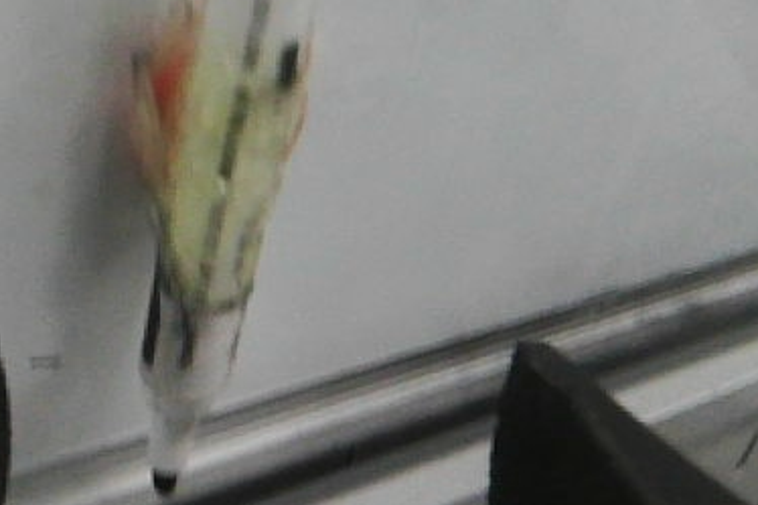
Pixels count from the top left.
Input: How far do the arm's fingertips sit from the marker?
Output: 4.2 centimeters
